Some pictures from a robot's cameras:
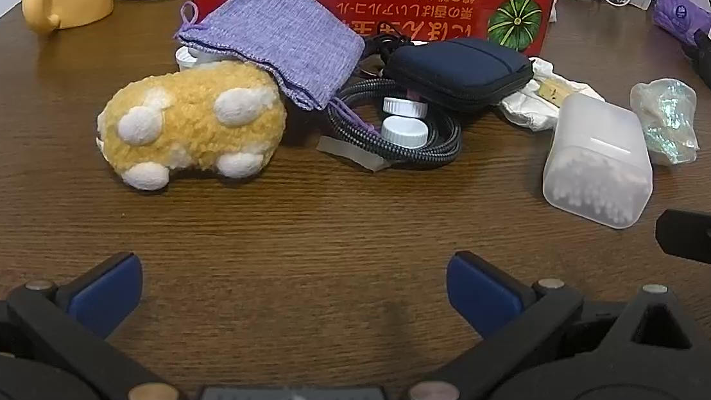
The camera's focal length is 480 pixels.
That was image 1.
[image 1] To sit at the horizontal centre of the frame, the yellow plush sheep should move right.
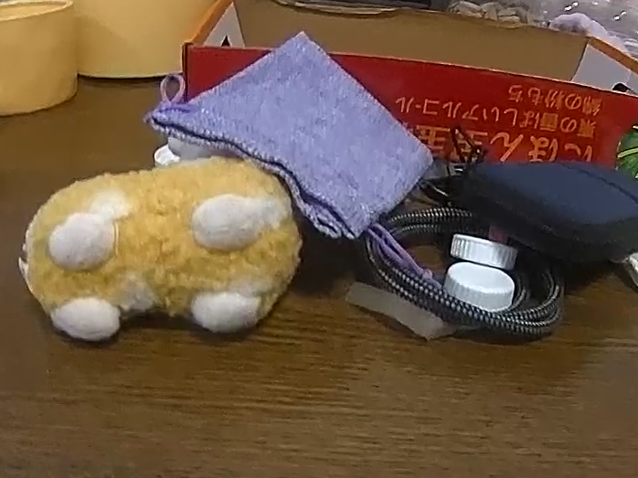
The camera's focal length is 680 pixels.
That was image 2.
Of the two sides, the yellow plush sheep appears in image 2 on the left.
